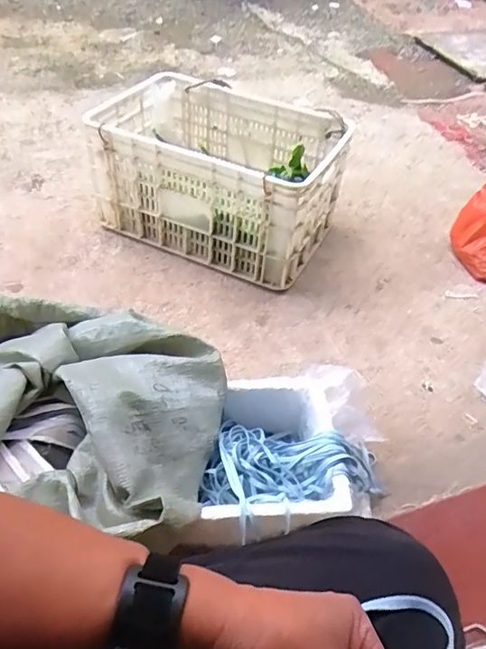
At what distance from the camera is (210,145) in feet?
4.895

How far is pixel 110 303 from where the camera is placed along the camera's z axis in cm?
124.9

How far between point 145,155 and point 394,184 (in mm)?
846

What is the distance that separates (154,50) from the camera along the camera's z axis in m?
2.147

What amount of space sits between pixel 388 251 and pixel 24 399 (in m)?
1.034

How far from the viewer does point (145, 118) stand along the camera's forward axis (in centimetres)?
140.7

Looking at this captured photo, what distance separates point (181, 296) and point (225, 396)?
0.469 meters

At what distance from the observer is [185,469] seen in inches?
30.43

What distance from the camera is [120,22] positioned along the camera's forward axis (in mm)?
2395

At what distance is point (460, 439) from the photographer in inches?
39.24

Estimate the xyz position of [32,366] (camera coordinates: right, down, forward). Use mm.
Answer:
(-324, 65, 791)

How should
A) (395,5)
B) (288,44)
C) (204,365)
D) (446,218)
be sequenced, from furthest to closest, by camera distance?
(395,5) → (288,44) → (446,218) → (204,365)

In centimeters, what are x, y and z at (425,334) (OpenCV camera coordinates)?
(43.5, 2.5, 121.8)

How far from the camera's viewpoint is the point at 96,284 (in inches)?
52.68

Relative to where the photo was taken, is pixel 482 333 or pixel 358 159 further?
pixel 358 159

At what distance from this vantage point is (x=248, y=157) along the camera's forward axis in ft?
4.908

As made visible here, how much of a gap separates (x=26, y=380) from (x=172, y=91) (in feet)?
3.016

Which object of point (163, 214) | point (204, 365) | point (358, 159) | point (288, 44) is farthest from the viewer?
point (288, 44)

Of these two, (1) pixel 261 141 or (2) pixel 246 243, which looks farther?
(1) pixel 261 141

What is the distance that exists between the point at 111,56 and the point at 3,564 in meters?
2.321

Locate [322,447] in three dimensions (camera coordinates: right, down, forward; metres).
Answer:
(0.121, 0.189, 0.784)

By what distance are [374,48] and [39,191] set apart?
155.1 cm
